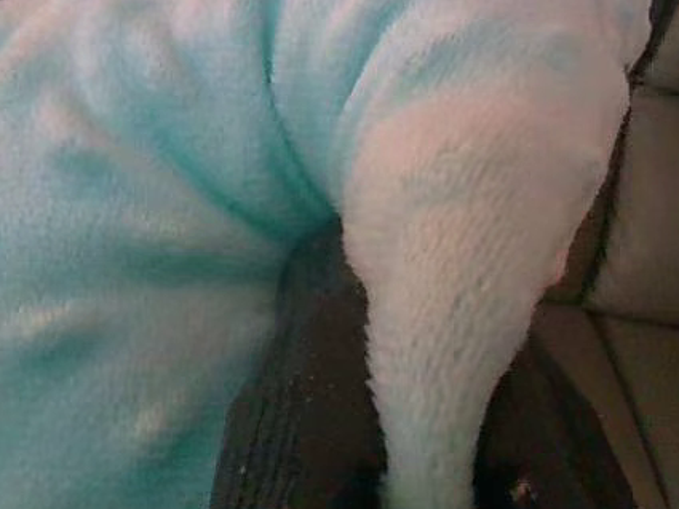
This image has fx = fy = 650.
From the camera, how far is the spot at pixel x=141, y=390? 8.1 centimetres
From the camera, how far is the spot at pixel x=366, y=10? 8.8 centimetres
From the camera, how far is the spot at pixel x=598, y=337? 74.4 centimetres
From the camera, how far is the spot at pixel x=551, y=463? 6.0 centimetres
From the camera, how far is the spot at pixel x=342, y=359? 6.5 centimetres
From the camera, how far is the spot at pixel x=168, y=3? 10.6 centimetres
